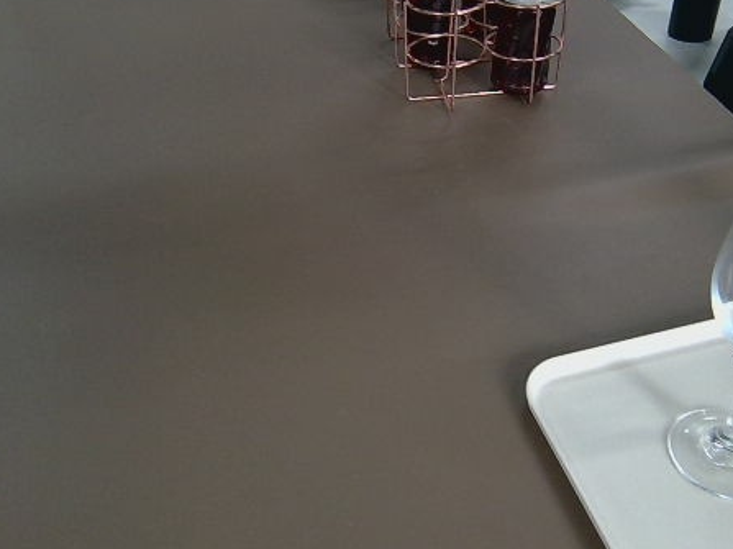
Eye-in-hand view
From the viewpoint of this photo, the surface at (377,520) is 46.3 cm away.
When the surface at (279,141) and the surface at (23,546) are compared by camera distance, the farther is the surface at (279,141).
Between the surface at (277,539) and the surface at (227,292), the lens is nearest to the surface at (277,539).
